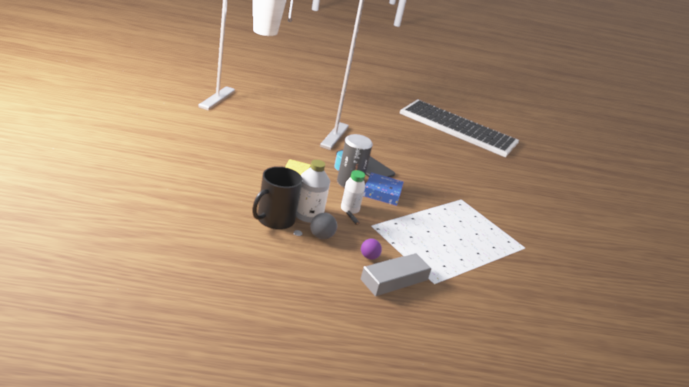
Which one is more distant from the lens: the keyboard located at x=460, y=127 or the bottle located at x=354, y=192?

the keyboard

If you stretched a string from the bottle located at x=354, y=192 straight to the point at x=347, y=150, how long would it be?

approximately 0.12 m

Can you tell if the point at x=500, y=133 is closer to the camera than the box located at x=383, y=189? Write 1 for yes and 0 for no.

0

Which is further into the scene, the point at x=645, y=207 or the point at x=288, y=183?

the point at x=645, y=207

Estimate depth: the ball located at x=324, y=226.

approximately 1.22 m

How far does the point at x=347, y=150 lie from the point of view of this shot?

approximately 1.40 m

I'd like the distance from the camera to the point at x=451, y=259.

approximately 1.28 m

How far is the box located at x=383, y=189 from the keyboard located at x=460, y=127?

approximately 0.53 m

